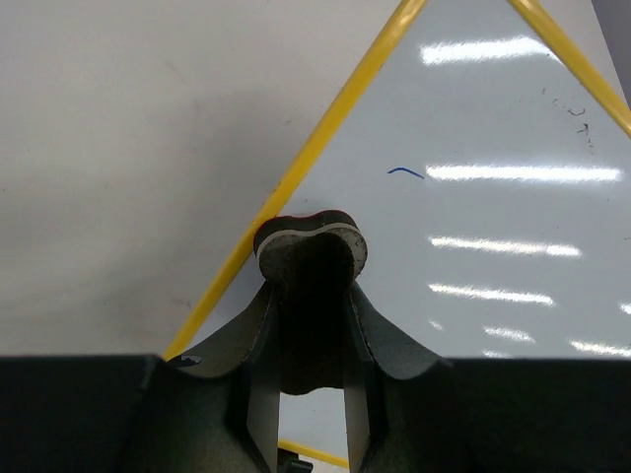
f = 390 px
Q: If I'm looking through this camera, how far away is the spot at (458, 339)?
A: Approx. 15.9 centimeters.
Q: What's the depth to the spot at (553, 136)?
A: Approx. 14.3 centimeters.
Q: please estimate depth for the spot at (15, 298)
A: Approx. 17.1 centimeters.
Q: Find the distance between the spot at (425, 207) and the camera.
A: Approx. 14.4 centimeters.
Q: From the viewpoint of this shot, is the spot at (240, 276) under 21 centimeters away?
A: Yes.
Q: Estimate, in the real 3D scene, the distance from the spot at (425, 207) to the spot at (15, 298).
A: Approx. 18.2 centimeters.
